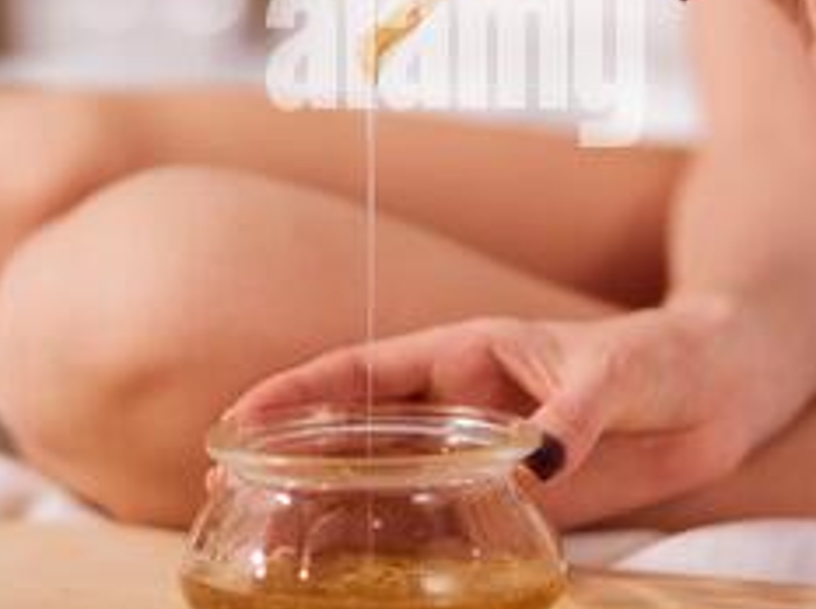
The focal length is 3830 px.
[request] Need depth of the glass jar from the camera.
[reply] Maybe 99.3 cm.
